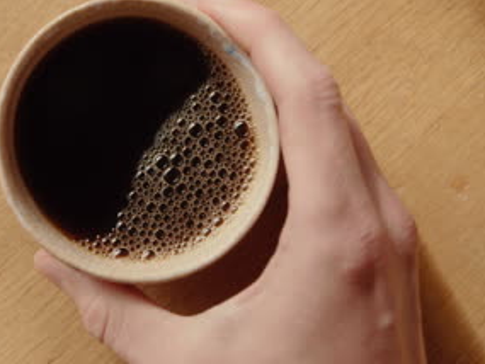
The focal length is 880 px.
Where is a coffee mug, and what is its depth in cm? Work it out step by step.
Position in the image: (136, 140)
Edge pixels: (55, 21), (218, 255)
Apparent size = √((218 − 55)² + (255 − 21)²) = 285 px
True size ≈ 8.8 cm
Distance from the camera = focal length × true size ÷ apparent size = 880 × 8.8 ÷ 285 = 27.2 cm
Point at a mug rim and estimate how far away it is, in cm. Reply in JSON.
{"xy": [22, 191], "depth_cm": 25.2}
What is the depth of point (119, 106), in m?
0.28
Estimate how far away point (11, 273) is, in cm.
28.8
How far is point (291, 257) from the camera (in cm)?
25.8
